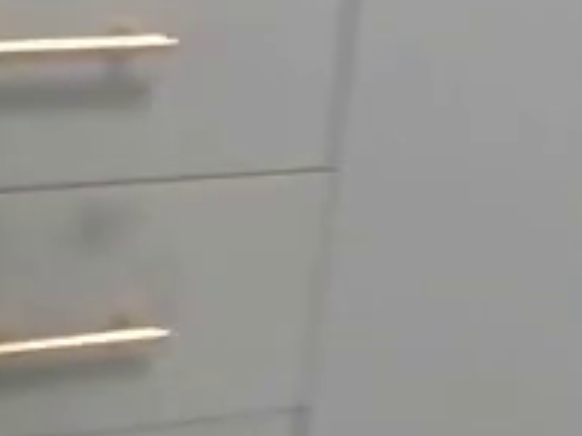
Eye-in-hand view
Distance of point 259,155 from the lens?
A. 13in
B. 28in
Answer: B
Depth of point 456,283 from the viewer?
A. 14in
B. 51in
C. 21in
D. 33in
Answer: D
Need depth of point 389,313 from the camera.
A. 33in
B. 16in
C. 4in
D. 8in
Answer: A
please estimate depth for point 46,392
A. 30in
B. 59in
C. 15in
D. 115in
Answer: A
